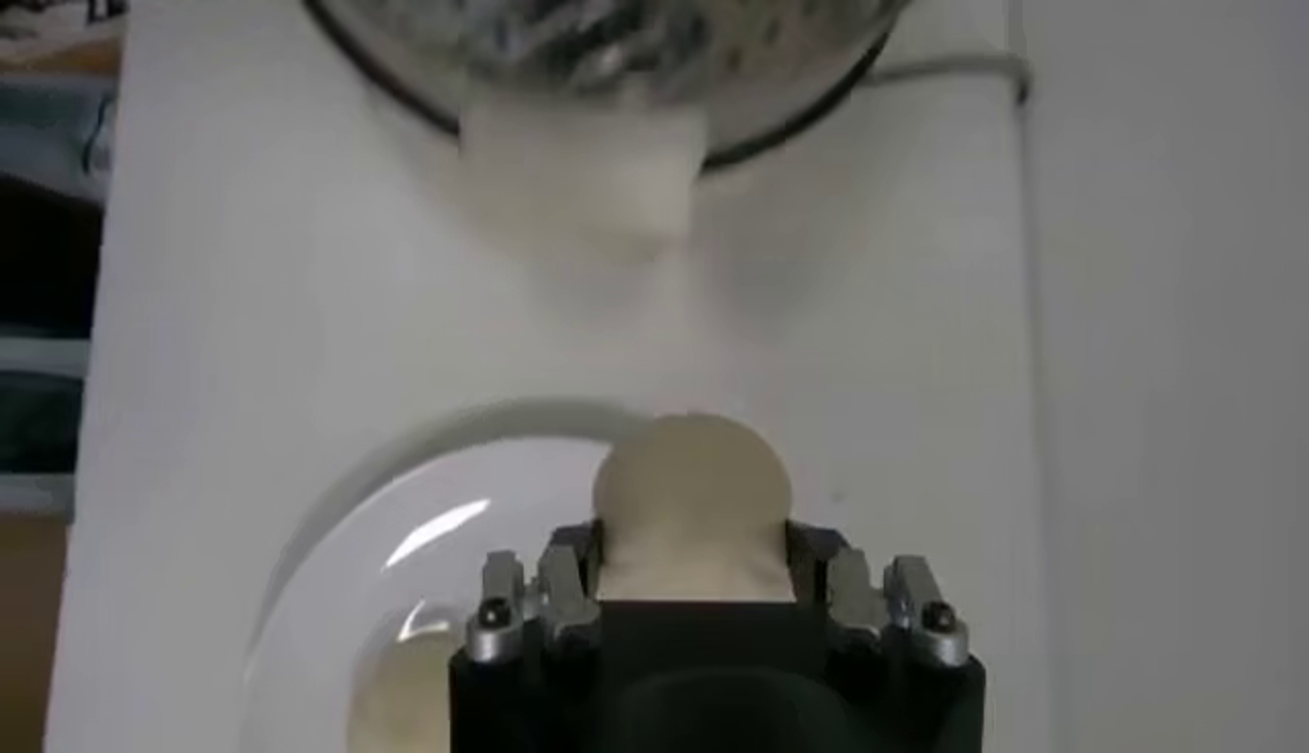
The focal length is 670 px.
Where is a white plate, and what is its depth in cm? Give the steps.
Location: (483, 500)
Edges: (346, 515), (455, 629)
Size in the image = √((455 − 346)² + (629 − 515)²) = 158 px
Actual size ≈ 9.4 cm
Depth = focal length × actual size / size in the image = 670 × 9.4 / 158 = 39.9 cm
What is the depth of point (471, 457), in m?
0.412
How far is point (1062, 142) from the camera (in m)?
0.445
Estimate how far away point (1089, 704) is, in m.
0.407
